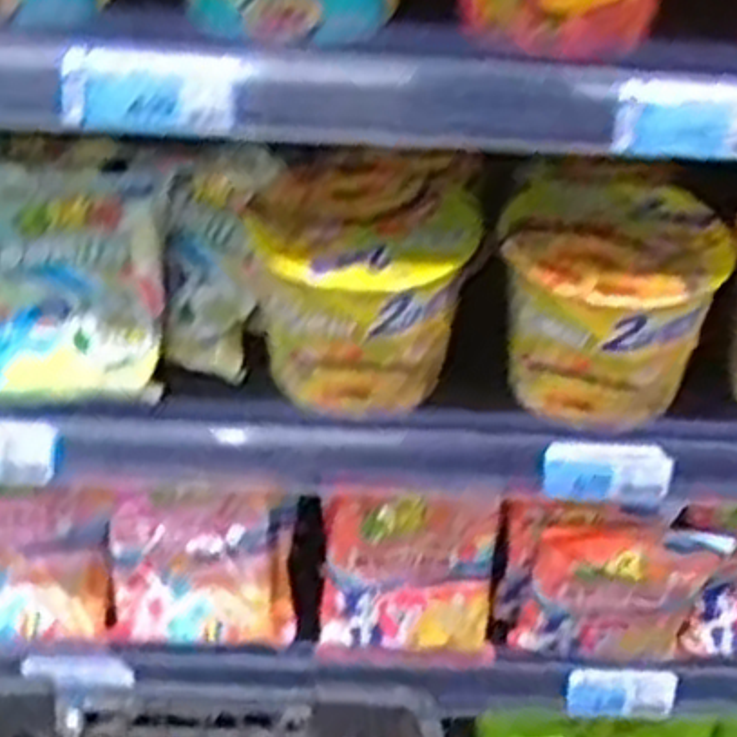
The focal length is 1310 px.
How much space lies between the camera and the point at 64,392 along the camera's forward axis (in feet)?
2.575

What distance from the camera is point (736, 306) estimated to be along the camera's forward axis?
2.547 ft

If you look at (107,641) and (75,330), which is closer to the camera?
(75,330)

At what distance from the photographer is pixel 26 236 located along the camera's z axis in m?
0.835

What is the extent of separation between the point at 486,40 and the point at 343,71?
7.5cm

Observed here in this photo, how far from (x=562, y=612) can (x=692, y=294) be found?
28.5 cm

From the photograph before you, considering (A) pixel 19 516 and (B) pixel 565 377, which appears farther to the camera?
(A) pixel 19 516

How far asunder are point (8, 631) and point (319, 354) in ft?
1.097

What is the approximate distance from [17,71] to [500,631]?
53.6cm

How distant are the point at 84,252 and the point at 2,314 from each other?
0.061m

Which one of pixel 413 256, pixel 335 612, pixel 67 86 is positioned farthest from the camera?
pixel 335 612

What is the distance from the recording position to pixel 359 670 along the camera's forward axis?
935 mm

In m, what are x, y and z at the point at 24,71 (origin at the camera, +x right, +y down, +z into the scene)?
(-0.168, -0.146, 0.648)

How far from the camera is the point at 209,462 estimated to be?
82.2 cm

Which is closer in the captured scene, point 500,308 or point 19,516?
point 500,308

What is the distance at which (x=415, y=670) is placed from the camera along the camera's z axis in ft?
3.072

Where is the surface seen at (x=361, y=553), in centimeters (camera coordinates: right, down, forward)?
(-0.5, 12.6, 89.9)

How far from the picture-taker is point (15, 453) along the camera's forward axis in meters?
0.802

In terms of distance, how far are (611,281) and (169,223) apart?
304 mm

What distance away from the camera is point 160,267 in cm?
82.4

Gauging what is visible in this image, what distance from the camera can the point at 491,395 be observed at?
841mm

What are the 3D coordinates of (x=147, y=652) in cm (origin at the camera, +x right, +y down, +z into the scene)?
(-15.6, 20.1, 94.0)

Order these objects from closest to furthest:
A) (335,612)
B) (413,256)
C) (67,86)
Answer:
(67,86), (413,256), (335,612)
